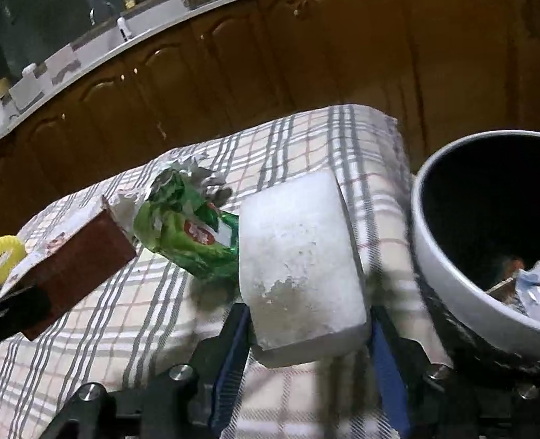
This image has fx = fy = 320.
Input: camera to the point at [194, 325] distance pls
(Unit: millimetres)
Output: 199 millimetres
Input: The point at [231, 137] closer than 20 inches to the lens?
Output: yes
